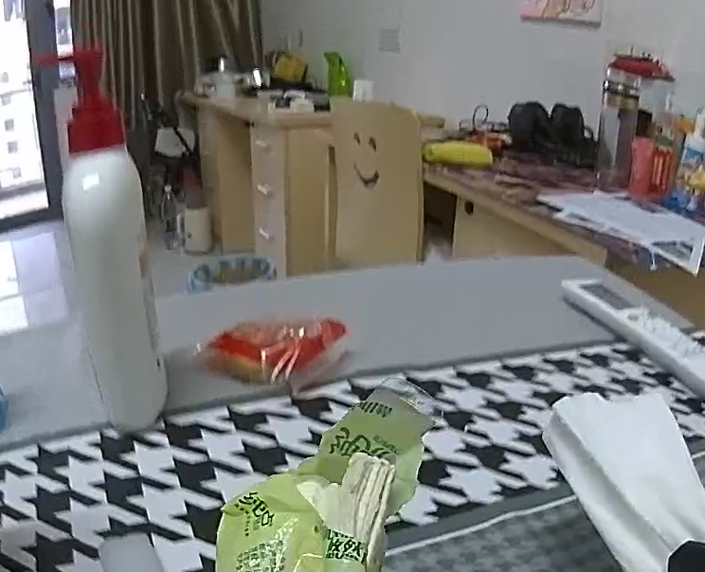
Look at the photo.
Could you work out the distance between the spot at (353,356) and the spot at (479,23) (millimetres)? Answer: Around 1640mm
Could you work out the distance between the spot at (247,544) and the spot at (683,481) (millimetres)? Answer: Around 151mm
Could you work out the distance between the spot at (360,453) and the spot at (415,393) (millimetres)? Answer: Around 201mm
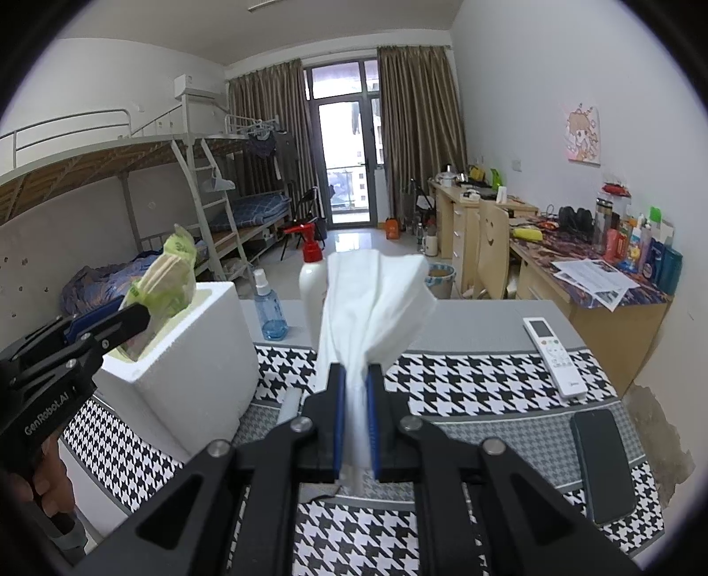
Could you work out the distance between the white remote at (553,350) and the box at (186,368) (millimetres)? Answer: Around 490mm
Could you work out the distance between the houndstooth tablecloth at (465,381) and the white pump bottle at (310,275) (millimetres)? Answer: Around 263mm
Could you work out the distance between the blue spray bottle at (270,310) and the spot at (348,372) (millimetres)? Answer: Around 362mm
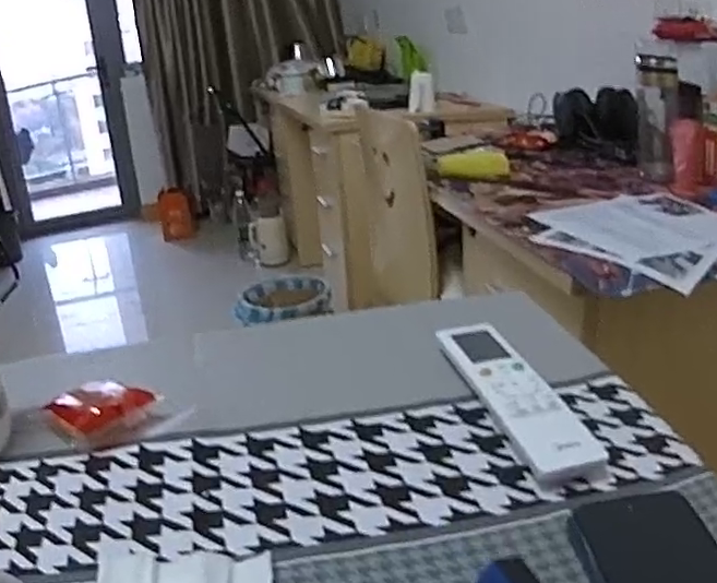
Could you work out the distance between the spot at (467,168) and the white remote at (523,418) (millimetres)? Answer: Around 733mm
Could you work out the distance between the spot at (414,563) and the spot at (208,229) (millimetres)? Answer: Around 3345mm
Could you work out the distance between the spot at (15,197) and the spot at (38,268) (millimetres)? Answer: Around 772mm
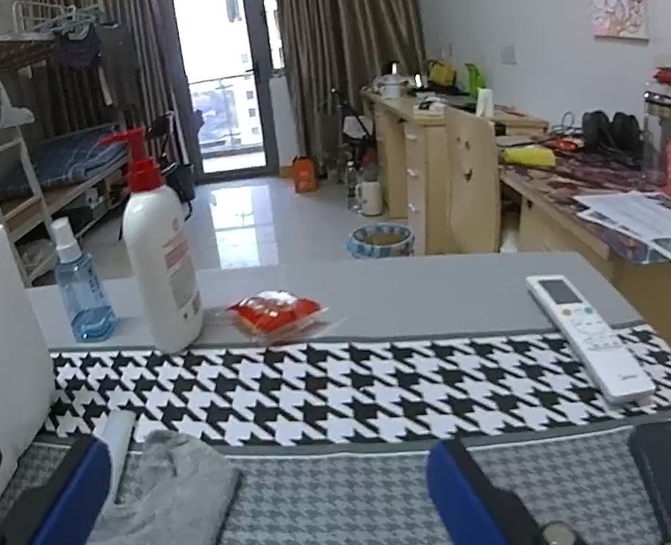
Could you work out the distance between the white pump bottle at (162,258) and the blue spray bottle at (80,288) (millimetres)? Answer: Around 116mm
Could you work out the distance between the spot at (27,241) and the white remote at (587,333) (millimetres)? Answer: Around 2779mm
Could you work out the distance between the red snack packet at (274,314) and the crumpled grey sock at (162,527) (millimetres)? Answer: Around 216mm
